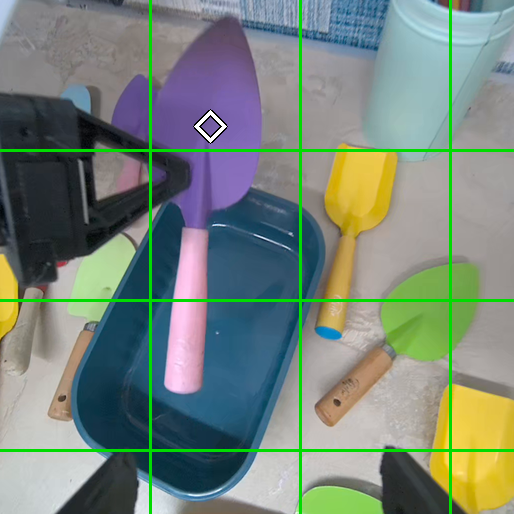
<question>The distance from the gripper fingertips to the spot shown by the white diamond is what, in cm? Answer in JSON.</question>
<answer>{"answer_cm": 19.1}</answer>
